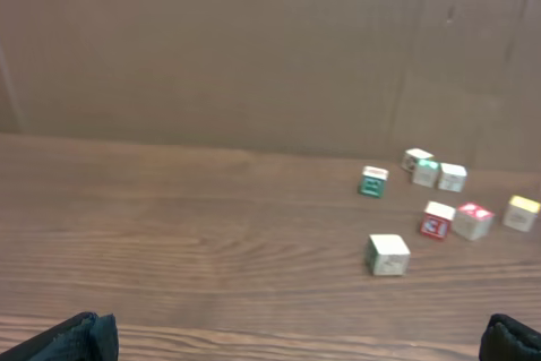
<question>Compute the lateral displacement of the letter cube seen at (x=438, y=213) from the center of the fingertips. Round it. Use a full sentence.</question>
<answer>The lateral shift required before the jaws line up with the letter cube seen at (x=438, y=213) is 7 in right.</answer>
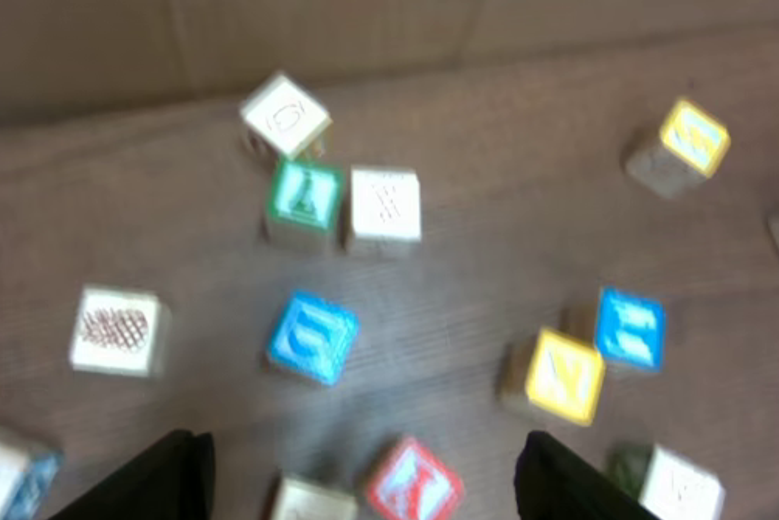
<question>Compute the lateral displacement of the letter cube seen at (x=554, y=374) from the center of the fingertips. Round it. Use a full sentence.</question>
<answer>The lateral shift required before the jaws line up with the letter cube seen at (x=554, y=374) is 3 in right.</answer>
